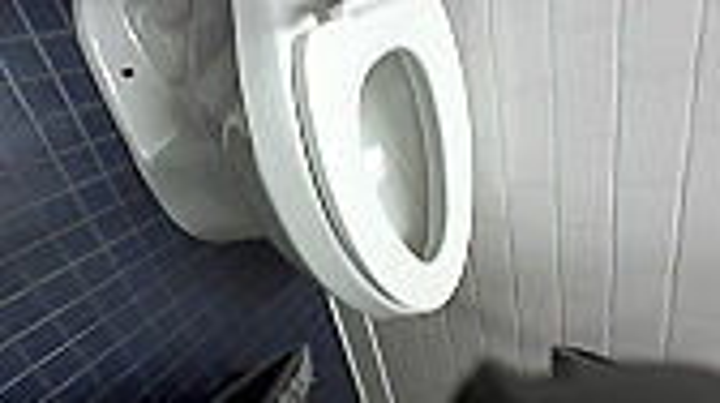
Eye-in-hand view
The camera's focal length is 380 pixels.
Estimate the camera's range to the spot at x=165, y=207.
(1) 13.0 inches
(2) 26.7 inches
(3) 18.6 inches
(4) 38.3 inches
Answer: 2
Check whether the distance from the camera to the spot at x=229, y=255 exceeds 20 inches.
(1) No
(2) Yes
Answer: 2
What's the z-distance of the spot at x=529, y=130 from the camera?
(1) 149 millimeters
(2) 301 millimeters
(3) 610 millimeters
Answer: 3
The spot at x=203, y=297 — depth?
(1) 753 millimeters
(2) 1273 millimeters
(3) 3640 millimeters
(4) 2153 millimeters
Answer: 1
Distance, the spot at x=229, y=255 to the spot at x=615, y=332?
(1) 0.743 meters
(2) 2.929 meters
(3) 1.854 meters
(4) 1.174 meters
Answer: 1
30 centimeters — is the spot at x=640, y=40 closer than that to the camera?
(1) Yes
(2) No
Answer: 2
